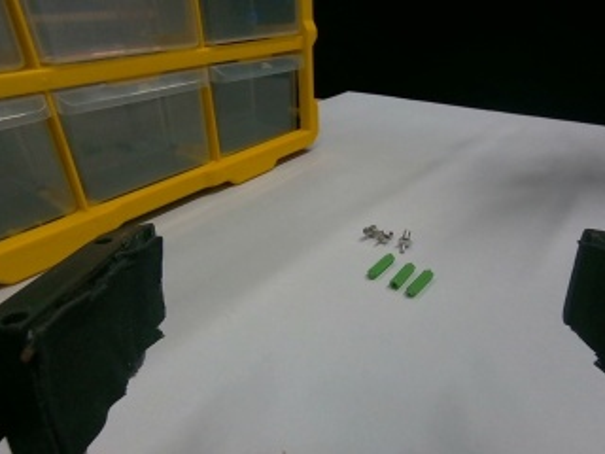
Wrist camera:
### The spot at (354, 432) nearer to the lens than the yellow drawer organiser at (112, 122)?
yes

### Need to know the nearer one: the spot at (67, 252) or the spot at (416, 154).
The spot at (67, 252) is nearer the lens.

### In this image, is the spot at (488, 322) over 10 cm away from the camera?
yes

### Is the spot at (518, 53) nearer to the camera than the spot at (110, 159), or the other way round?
The spot at (110, 159) is nearer the lens.

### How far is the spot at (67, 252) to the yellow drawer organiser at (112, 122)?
roughly 9.5 cm

